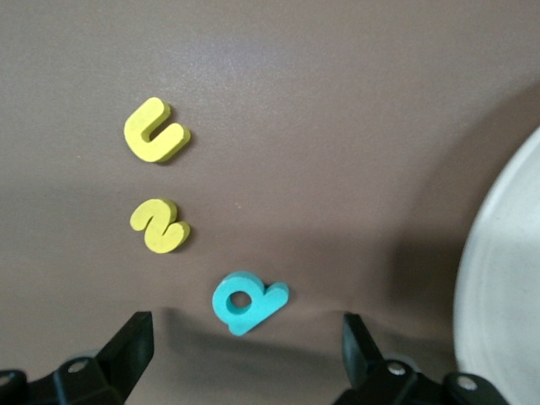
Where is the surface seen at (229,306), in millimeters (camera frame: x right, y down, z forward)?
(-20, 47, 149)

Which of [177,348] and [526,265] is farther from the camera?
[177,348]

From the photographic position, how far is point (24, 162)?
0.159m

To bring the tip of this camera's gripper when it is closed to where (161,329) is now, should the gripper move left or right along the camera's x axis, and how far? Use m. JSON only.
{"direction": "left", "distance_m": 0.043}

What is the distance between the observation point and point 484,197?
134mm

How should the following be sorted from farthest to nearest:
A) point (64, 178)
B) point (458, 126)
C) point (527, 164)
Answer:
point (64, 178) → point (458, 126) → point (527, 164)

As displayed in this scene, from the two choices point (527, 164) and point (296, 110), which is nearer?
point (527, 164)

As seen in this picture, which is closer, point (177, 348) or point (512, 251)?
point (512, 251)

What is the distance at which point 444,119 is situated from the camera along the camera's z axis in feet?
0.440

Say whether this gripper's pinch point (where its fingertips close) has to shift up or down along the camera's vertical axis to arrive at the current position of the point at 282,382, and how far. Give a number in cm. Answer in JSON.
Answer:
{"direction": "down", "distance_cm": 2.5}

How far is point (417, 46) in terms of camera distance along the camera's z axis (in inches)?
5.25

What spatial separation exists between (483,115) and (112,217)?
17.0 centimetres

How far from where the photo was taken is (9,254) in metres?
0.164

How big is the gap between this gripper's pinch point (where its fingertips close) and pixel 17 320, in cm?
12.1

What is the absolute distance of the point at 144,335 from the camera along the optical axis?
0.139 meters

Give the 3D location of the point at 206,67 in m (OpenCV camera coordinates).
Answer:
(-0.029, -0.060, 0.144)

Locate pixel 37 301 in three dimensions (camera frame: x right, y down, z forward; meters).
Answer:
(-0.120, 0.050, 0.165)

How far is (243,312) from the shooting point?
0.147m

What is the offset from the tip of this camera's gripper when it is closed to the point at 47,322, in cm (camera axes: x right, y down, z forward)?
(-10.4, 0.1, 0.1)

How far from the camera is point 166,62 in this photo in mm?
146

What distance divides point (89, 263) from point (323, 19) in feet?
0.514

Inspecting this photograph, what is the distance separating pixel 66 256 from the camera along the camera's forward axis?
161 millimetres

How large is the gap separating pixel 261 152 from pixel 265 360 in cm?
9.7

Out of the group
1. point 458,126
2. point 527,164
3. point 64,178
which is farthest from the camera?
point 64,178

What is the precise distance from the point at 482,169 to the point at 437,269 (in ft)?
0.150

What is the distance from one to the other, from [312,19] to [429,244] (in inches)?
4.23

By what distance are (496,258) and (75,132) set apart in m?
0.192
